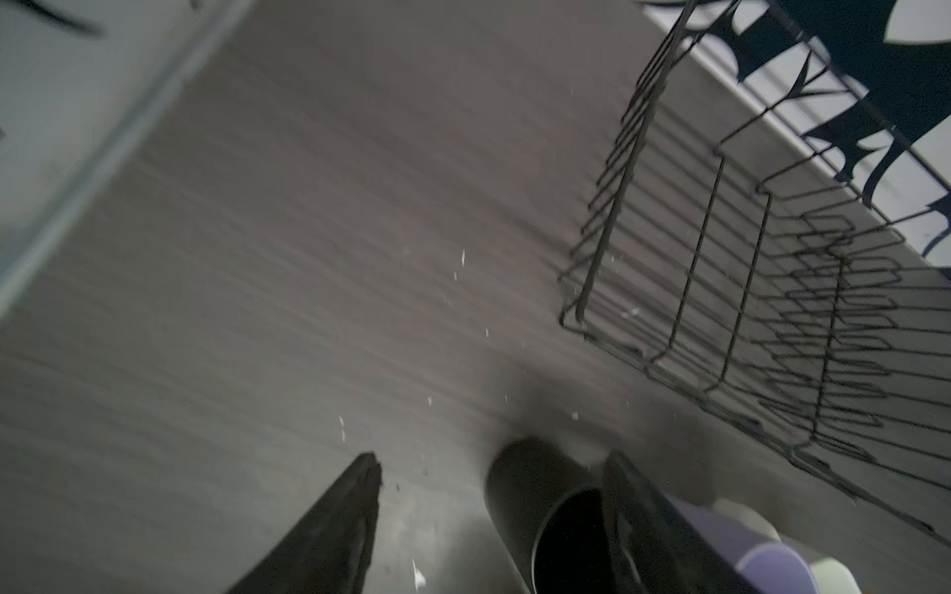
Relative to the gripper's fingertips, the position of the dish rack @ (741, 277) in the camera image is higher.
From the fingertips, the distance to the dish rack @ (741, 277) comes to 436 millimeters.
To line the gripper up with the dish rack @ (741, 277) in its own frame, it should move 308 millimeters to the right and 83 millimeters down.
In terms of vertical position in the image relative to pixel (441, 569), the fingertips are further up.
